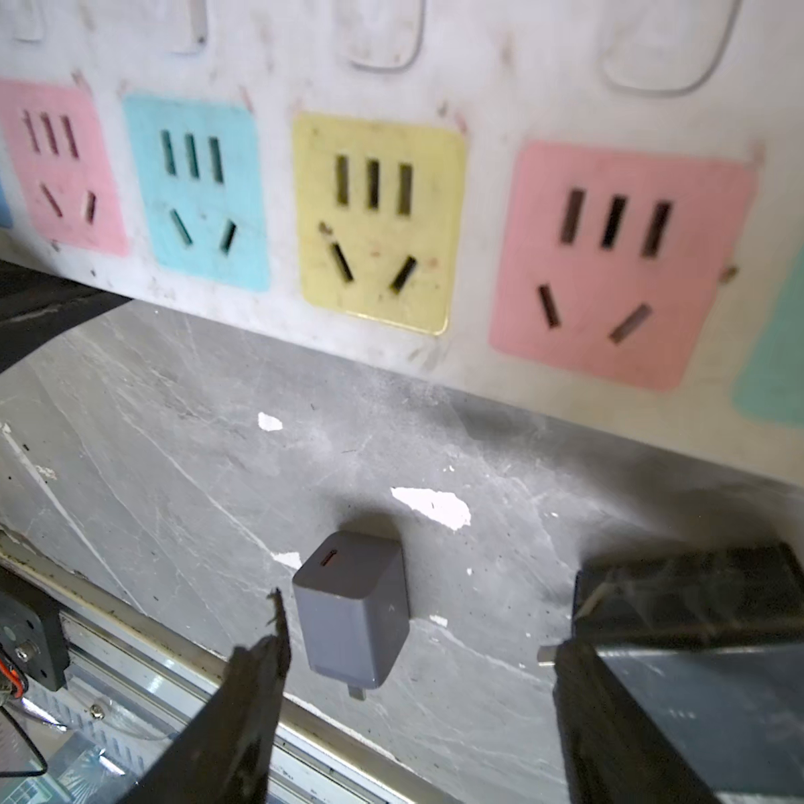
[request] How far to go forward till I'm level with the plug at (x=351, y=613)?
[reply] 31 mm
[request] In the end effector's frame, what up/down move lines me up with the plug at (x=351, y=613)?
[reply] down 23 mm
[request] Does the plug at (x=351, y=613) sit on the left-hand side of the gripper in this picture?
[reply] yes
